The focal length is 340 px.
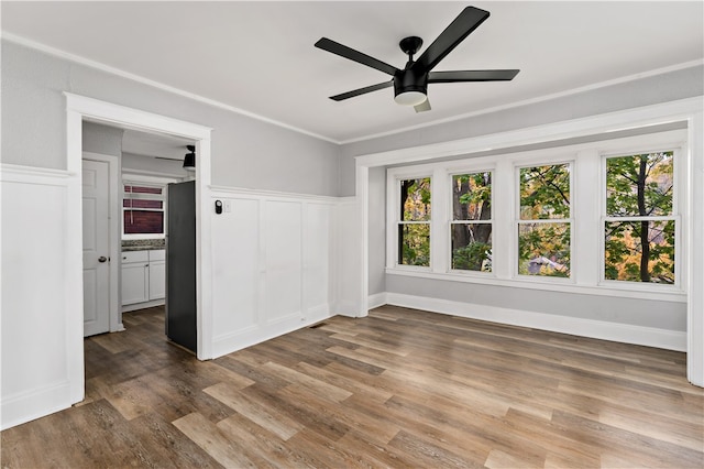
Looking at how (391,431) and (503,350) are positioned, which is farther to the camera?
(503,350)

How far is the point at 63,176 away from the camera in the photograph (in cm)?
268

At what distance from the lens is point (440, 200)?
5.66m

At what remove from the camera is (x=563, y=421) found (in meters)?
2.46

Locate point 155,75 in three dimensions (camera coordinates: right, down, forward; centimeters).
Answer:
(-176, -142, 309)

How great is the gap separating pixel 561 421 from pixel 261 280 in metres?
3.25

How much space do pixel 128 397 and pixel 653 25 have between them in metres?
4.82

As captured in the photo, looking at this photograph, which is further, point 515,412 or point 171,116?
point 171,116

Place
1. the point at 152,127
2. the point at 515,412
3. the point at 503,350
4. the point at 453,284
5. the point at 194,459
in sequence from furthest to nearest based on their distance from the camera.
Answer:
the point at 453,284, the point at 503,350, the point at 152,127, the point at 515,412, the point at 194,459

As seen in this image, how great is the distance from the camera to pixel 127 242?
18.6 feet

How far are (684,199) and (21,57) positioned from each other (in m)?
6.36

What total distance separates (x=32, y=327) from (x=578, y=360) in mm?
4837

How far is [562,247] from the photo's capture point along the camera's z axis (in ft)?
15.5

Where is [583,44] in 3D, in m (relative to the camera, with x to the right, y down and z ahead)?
(1.76, -1.44, 2.62)

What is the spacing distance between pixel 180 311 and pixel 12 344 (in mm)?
1645

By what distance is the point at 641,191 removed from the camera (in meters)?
4.21

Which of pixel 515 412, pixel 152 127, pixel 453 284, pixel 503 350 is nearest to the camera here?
pixel 515 412

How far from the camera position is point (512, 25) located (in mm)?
2375

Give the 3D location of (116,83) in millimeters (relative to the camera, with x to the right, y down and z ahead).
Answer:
(-2048, -1313, 2992)

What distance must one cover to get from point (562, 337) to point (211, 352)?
417cm

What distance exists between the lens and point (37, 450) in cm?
217

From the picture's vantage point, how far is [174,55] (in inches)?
108
